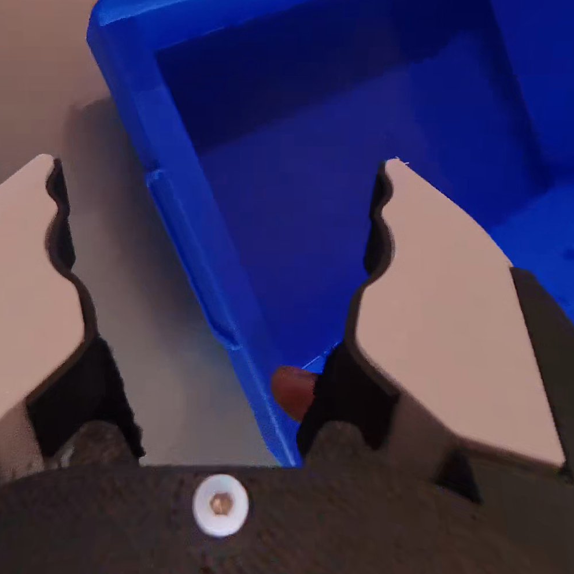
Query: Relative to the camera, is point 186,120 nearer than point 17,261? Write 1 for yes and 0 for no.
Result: 0
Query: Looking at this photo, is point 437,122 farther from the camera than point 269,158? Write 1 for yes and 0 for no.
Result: 1
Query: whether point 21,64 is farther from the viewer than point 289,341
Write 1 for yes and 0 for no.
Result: 0
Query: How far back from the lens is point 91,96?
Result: Around 191 millimetres
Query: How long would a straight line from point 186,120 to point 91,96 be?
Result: Around 48 millimetres
